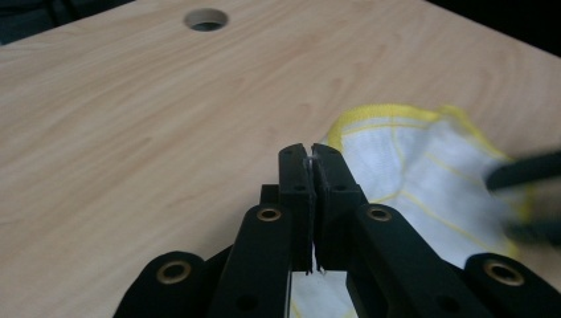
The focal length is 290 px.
Find the depth of point column 224, row 70. Write numbers in words. -> twenty-seven centimetres
Find the depth of the cloth at column 424, row 166. Write numbers in words. -> twenty-one centimetres
Find the depth of point column 421, row 142. Write numbers in words. -> twenty-two centimetres
Find the depth of point column 7, row 195. Write numbers in words. -> eighteen centimetres
Find the depth of point column 184, row 223. Write numbers in words. -> eighteen centimetres
Find the depth of point column 473, row 43. Write numbers in words. -> thirty-three centimetres
Let me check the distance from point column 224, row 70 to the cloth at column 424, row 166. Write numbers in words. -> nineteen centimetres
Who is nearer to the camera, point column 156, row 31 or point column 107, row 269? -> point column 107, row 269
